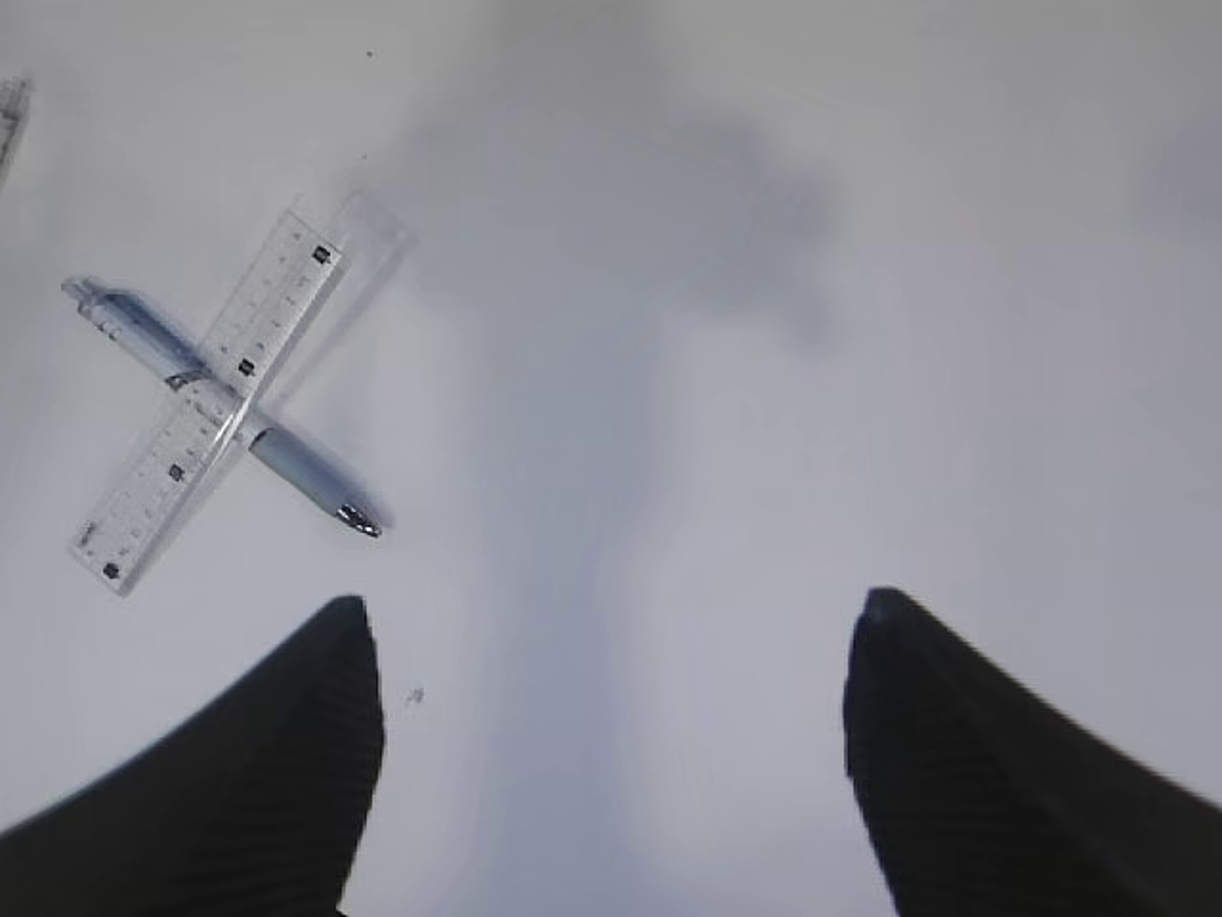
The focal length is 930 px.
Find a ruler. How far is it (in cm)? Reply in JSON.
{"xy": [294, 272], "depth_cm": 32.4}
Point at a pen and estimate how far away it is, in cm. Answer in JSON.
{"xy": [121, 314], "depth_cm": 34.6}
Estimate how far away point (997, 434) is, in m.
0.314
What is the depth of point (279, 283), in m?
0.327
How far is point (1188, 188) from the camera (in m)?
0.303
